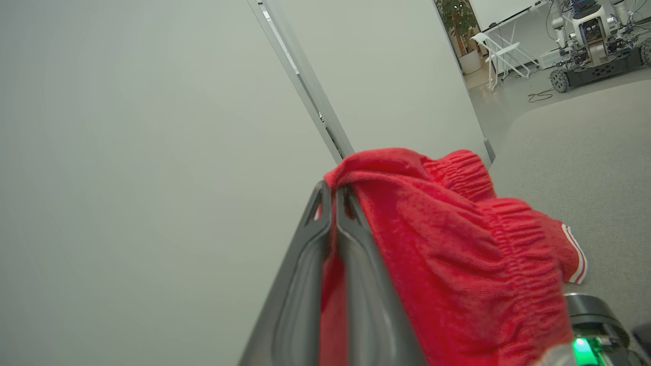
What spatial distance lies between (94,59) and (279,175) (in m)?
0.400

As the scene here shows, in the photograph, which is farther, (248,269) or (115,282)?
(248,269)

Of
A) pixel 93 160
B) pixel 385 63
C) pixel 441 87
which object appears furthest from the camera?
pixel 441 87

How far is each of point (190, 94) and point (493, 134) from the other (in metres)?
2.356

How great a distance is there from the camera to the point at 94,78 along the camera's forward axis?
394 mm

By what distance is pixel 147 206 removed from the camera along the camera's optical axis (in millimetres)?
429

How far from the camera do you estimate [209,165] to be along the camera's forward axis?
0.506m

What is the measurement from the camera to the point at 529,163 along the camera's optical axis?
2.319 ft

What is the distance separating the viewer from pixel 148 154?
1.432 feet

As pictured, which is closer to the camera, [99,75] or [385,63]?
[99,75]

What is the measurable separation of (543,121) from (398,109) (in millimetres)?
535

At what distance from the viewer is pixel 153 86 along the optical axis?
0.450 metres

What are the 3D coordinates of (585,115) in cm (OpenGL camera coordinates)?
(86.2, 19.9, -77.8)

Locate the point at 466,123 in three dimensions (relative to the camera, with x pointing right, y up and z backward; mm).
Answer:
(712, 263, -1244)

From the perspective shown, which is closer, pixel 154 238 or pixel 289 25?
pixel 154 238

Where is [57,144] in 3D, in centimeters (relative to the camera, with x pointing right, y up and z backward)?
(-41.2, 4.7, -35.8)

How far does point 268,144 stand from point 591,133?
90.1cm

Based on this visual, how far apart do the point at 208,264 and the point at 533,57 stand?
12.689 ft

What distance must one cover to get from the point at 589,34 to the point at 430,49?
59.63 inches

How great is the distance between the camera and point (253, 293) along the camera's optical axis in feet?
1.742

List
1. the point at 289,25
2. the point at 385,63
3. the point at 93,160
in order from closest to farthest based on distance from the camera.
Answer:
the point at 93,160 < the point at 289,25 < the point at 385,63

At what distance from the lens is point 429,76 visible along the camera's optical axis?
1.098 metres

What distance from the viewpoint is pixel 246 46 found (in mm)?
584
